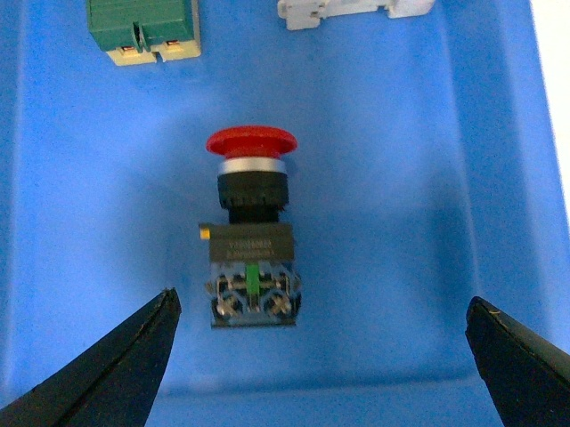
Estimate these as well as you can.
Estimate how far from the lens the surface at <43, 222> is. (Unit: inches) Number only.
6.8

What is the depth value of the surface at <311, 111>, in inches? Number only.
7.0

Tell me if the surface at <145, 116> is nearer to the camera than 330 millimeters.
Yes

